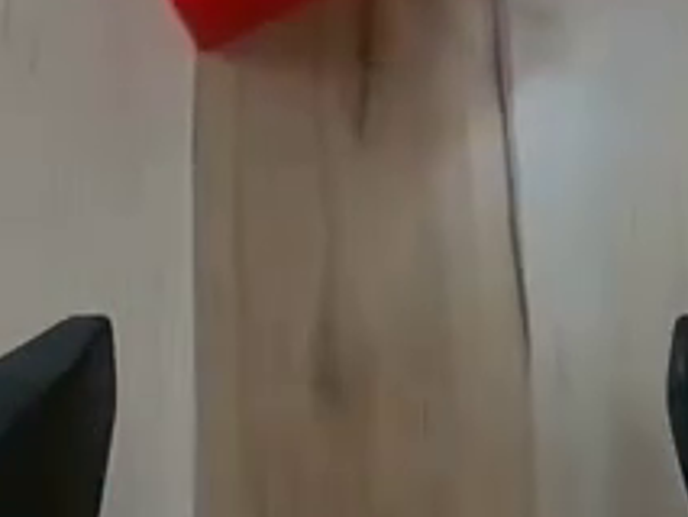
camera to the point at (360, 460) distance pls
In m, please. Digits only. 0.135
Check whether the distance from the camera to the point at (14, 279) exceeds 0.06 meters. Yes
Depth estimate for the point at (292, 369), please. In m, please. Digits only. 0.137
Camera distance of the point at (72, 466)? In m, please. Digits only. 0.092
